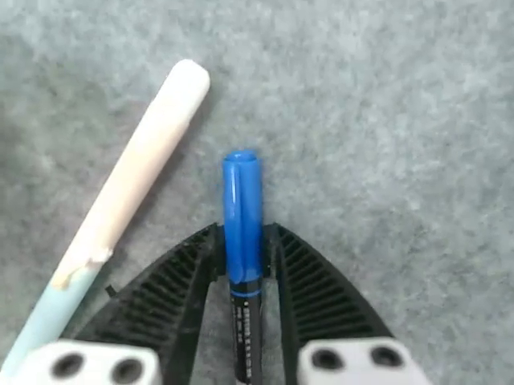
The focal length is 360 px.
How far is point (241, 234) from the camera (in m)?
0.109
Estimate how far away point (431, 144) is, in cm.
10.2
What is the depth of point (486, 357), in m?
0.122
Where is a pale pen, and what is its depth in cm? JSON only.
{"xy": [136, 176], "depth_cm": 10.5}
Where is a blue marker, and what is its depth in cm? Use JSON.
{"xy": [240, 208], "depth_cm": 10.8}
